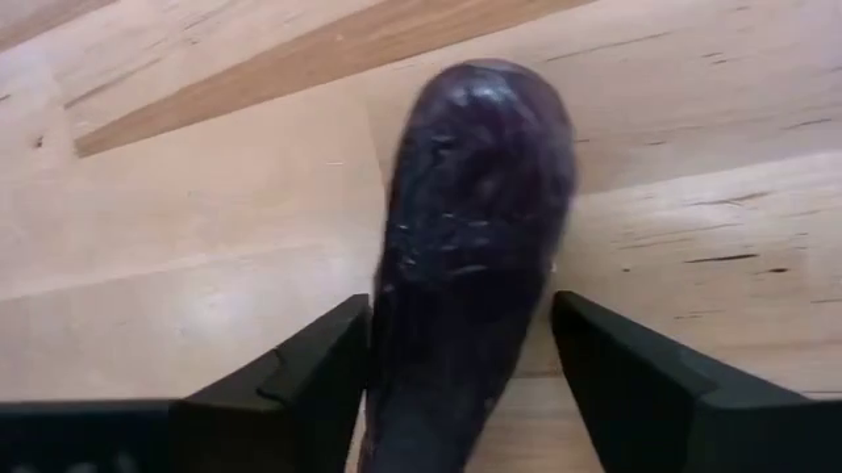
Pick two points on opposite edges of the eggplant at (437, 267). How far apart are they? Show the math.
Real size ≈ 3.6 cm
Opposite edges: (381, 256), (542, 288)
Apparent size = √((542 - 381)² + (288 - 256)²) = 164 px
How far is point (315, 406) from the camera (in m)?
0.066
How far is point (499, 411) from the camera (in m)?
0.116
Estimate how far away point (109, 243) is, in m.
0.148
